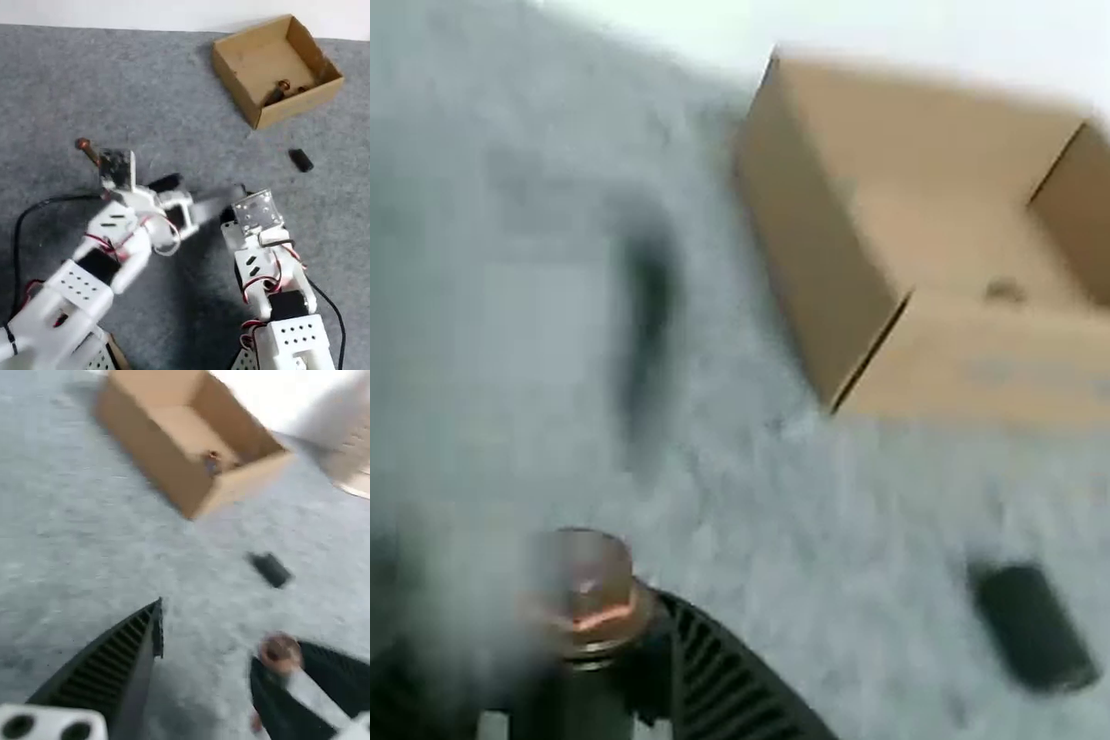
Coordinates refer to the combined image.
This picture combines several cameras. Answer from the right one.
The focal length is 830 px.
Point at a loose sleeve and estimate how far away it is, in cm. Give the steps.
Pixel: (1035, 626)
Endpoints: (1000, 566), (1063, 691)
Apparent size = sqrt((1063 - 1000)**2 + (691 - 566)**2) = 140 px
True size ~ 3.5 cm
Depth = focal length * true size / apparent size = 830 * 3.5 / 140 = 20.8 cm
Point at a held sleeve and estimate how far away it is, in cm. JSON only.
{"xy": [568, 737], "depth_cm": 11.1}
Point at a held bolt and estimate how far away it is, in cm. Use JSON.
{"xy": [573, 591], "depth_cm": 10.9}
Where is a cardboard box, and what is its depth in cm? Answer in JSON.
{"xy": [1009, 378], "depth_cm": 26.9}
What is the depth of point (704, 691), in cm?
10.3
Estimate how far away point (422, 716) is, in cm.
9.4
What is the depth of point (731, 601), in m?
0.215
